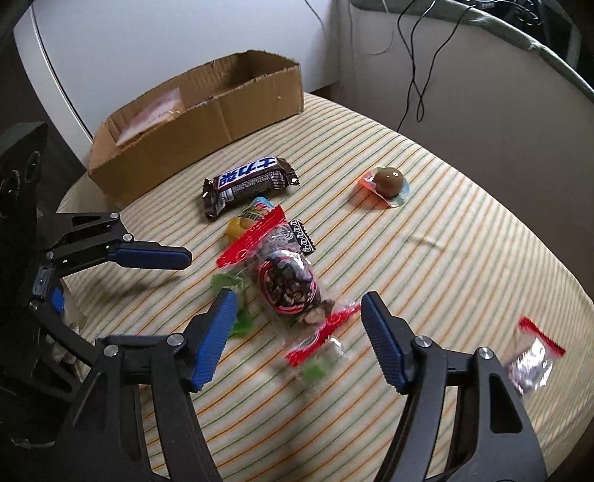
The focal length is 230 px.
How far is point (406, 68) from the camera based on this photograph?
1.253 ft

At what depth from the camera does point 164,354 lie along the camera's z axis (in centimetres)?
6.6

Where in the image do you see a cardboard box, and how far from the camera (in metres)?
(204,120), 0.189 metres

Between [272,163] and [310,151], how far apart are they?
50 millimetres

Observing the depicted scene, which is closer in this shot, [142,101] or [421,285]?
[421,285]

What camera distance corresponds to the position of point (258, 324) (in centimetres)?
14.2

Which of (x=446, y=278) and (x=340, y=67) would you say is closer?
(x=446, y=278)

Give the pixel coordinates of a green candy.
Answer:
(240, 320)

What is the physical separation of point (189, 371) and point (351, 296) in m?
0.109

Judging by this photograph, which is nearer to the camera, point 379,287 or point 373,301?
point 373,301

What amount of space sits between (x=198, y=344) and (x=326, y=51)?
66.5cm

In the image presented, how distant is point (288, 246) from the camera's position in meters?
0.138

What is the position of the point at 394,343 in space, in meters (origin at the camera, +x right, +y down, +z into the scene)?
(0.035, 0.037, 0.073)

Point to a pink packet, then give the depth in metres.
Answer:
(155,108), 0.227 metres

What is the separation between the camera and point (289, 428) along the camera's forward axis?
0.346ft

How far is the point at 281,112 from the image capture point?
0.777 feet

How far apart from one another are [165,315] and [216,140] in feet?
0.577

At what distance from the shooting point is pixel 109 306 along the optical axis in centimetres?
14.9

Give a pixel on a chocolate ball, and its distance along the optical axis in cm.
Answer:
[388,182], 17.2 cm

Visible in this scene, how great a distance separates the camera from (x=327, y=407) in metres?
0.112

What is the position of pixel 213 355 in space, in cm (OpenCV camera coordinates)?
(-3.3, 4.6, 8.1)
